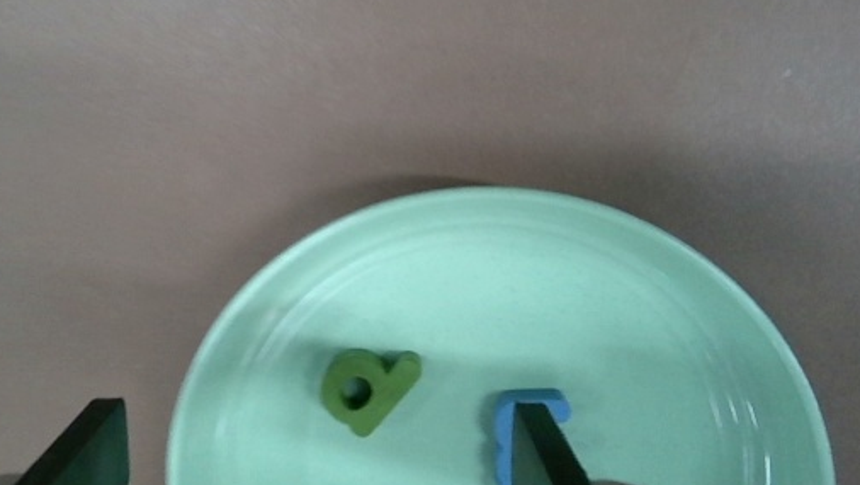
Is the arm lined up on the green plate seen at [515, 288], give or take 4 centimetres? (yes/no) No
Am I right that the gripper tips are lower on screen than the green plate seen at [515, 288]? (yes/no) Yes
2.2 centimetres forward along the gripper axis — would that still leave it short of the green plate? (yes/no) Yes
